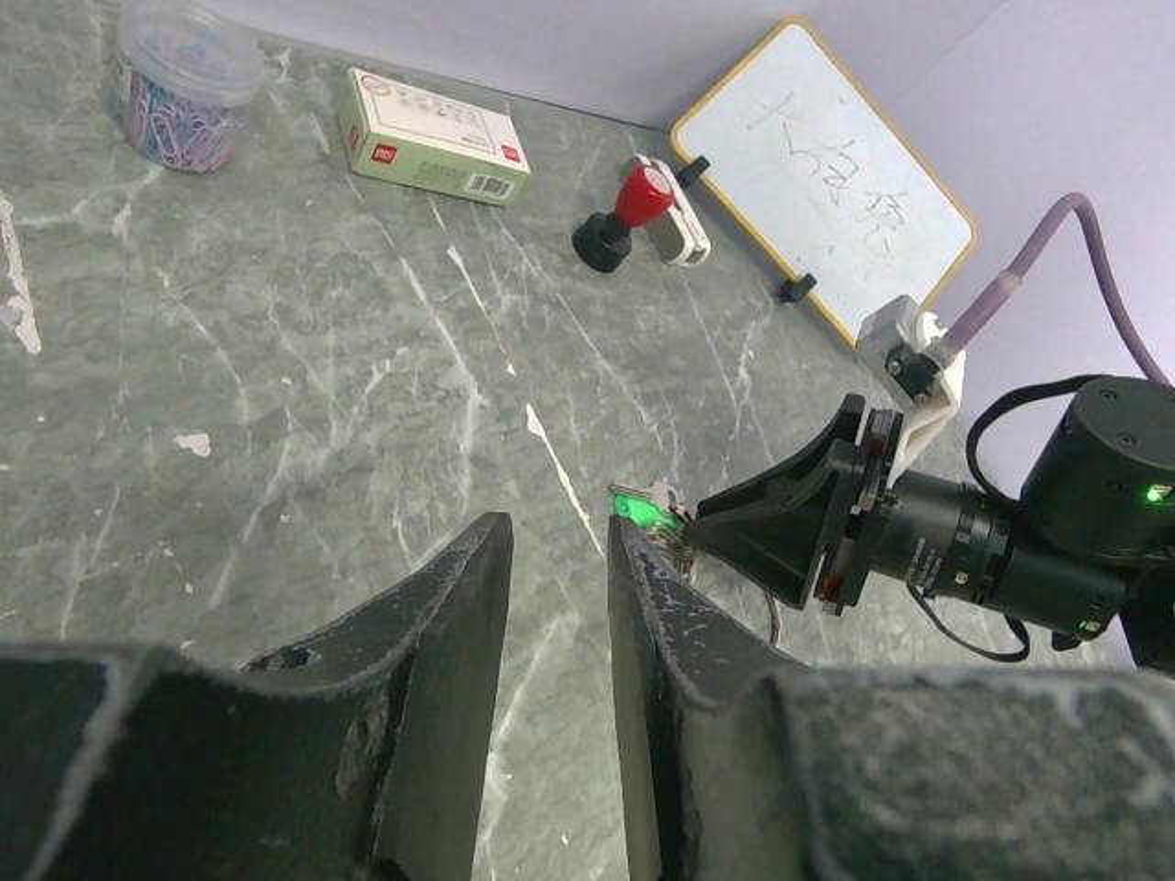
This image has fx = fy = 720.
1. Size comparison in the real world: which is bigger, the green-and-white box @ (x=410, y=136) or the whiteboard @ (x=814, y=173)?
whiteboard
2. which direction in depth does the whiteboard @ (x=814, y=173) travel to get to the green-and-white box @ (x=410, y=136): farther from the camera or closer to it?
closer
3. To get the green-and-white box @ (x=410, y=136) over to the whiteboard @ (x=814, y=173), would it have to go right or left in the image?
right
